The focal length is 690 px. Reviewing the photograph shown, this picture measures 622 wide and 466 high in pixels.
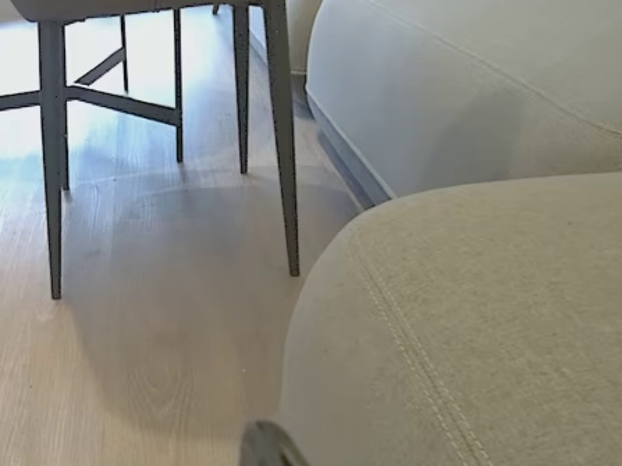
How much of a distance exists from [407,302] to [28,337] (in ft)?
2.285

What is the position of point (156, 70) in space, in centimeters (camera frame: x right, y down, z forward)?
(-44.4, -47.9, 204.4)

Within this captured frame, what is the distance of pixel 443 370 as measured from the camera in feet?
1.186

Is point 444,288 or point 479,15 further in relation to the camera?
point 479,15

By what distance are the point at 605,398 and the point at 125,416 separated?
594 millimetres

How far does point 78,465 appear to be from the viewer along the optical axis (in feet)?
2.341

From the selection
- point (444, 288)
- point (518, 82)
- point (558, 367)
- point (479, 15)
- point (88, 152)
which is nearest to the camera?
point (558, 367)

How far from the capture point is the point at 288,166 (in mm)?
1081

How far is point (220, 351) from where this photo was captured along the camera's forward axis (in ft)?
3.020

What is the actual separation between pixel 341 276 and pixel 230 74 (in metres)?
1.655

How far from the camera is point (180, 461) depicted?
28.74 inches

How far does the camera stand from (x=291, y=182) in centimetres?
108.5

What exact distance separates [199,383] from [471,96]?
0.460 metres

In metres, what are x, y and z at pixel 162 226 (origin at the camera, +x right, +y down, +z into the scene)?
(-0.266, -0.018, 1.263)

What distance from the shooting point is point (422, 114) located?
104.0 cm

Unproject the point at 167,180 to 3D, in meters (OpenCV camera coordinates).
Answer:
(-0.293, -0.116, 1.448)

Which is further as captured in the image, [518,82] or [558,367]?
[518,82]

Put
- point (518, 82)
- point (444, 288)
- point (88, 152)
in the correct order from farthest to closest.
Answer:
point (88, 152) → point (518, 82) → point (444, 288)

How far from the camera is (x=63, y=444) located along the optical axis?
2.430 ft

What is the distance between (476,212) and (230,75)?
1664 millimetres

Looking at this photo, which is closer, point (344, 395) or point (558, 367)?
point (558, 367)

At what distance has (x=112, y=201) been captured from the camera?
135.9 centimetres

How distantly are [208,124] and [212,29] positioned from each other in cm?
82.4
